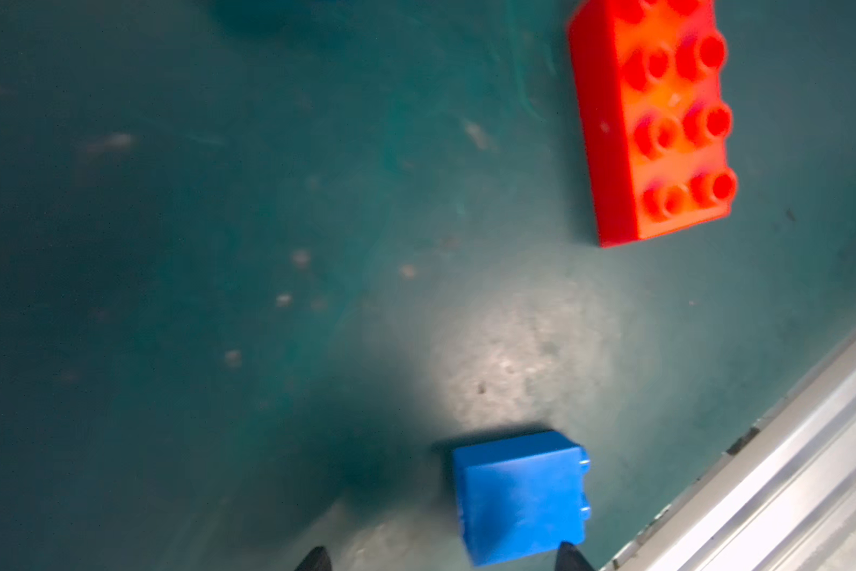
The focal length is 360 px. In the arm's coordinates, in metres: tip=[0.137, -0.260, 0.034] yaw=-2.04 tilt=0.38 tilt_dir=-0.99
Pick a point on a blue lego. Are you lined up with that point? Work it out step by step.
Blue lego: at (521, 500)
Where the gripper would land: (421, 485)
Offset right in the picture ≈ 0.029 m
Offset up in the picture ≈ 0.001 m
Picture right, in the arm's axes = (cos(yaw), sin(yaw)) = (cos(-2.04), sin(-2.04)) = (-0.452, -0.892)
Picture up, in the arm's axes = (-sin(yaw), cos(yaw)) = (0.892, -0.452)
Move = offset right × picture right + offset up × picture up = 0.029 × (-0.452, -0.892) + 0.001 × (0.892, -0.452) = (-0.012, -0.026) m
Target = tip + move = (0.137, -0.260) + (-0.012, -0.026) = (0.125, -0.286) m
Length of the move = √((-0.012)² + (-0.026)²) = 0.029 m
Lined up (within 0.02 m)? 0.029 ≥ 0.02, so no
